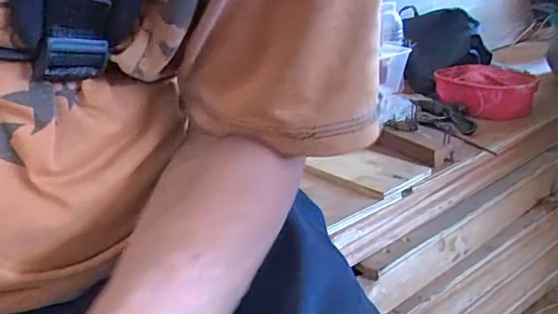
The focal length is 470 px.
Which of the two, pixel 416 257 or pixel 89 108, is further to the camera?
pixel 416 257

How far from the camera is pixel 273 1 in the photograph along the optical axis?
222mm

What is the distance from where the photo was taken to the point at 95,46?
0.225 meters

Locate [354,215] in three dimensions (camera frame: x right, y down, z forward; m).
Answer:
(0.086, 0.068, 0.539)

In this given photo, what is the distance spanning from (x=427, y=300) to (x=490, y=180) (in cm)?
21.6

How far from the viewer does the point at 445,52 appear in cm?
94.6

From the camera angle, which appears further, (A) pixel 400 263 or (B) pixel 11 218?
(A) pixel 400 263

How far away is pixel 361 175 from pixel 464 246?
0.190m

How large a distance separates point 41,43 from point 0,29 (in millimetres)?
16

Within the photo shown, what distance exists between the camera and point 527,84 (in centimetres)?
74.4

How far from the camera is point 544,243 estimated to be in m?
0.776

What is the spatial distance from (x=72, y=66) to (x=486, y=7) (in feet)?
4.142

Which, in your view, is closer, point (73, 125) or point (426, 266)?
point (73, 125)

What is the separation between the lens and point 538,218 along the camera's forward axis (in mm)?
729

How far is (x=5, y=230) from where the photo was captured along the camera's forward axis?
0.233m

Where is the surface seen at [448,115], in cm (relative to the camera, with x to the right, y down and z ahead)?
(28.1, -6.8, 77.5)

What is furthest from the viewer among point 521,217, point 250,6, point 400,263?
point 521,217

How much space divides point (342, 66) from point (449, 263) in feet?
1.595

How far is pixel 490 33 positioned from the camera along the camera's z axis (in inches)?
50.00

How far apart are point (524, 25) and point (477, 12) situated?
0.187m

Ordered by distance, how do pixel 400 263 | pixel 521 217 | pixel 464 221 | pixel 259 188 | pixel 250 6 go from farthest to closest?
pixel 521 217 > pixel 464 221 > pixel 400 263 > pixel 259 188 > pixel 250 6

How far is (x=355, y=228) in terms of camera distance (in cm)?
53.6

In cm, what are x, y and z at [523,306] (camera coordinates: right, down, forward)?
(39.9, 24.3, 76.2)
